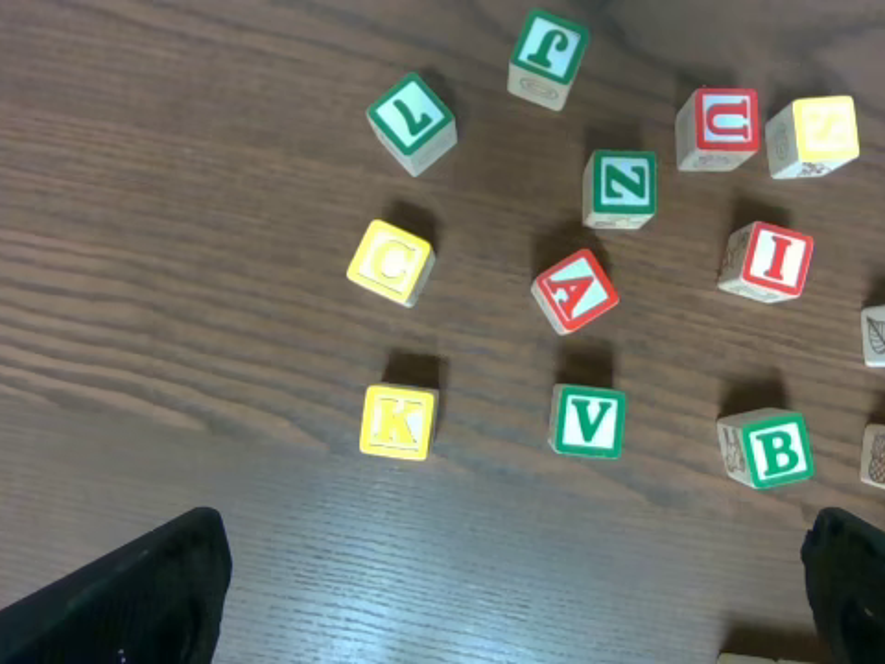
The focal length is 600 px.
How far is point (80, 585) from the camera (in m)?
0.07
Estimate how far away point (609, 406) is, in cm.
26.9
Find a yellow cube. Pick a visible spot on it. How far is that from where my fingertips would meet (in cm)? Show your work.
Where the fingertips would meet: at (504, 545), depth ≈ 9.5 cm
Yellow cube: at (817, 135), depth ≈ 28.0 cm
Forward = object depth - fingertip depth = 28.0 - 9.5 = 18.5 cm
Right of the fingertips ≈ 14.5 cm
Down from the fingertips ≈ -12.7 cm
Total distance = sqrt(forward^2 + right^2 + down^2) = sqrt(18.5^2 + 14.5^2 + (-12.7)^2) = 26.7 cm
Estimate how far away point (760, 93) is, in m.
0.31
